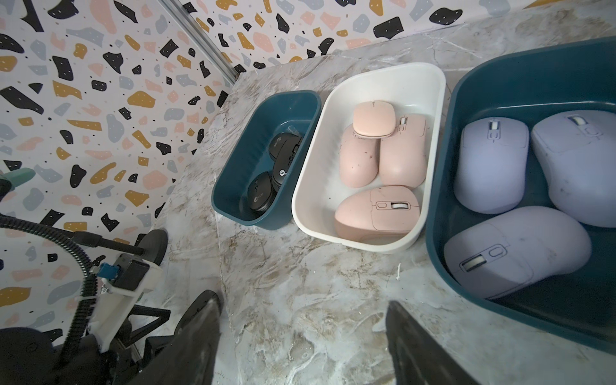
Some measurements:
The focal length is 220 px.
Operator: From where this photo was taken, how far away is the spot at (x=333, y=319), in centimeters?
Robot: Somewhere near 26.7cm.
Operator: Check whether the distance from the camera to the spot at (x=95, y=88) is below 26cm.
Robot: No
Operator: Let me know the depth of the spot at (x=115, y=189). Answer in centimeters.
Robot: Somewhere near 57.2cm.
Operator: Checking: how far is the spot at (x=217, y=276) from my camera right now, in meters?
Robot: About 0.395m.
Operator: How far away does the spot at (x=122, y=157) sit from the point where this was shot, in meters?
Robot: About 0.573m.
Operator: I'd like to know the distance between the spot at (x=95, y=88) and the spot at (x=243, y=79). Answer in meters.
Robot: Estimated: 0.367m.
